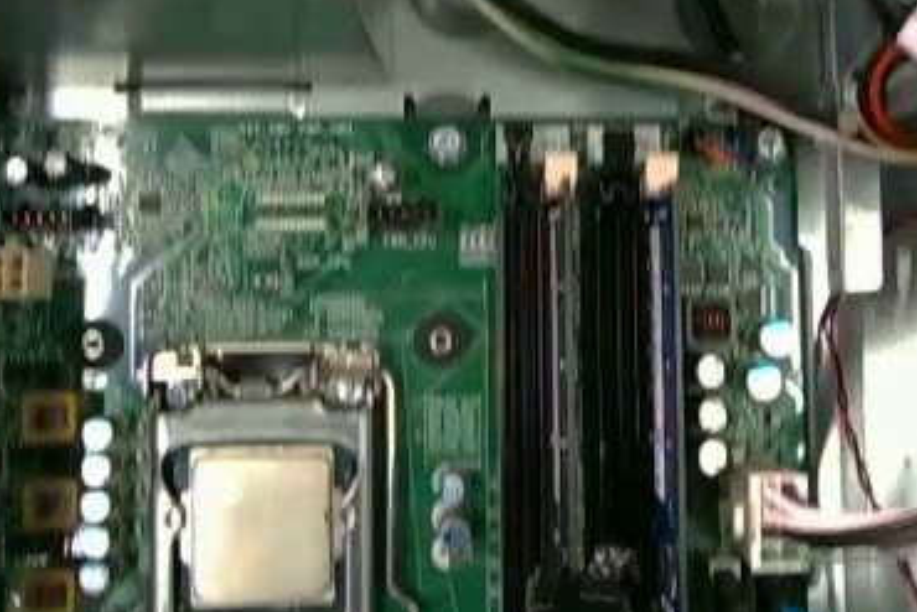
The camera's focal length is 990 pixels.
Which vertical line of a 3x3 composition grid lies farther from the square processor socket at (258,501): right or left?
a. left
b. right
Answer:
b. right
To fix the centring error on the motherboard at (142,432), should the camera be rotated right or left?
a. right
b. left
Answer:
b. left
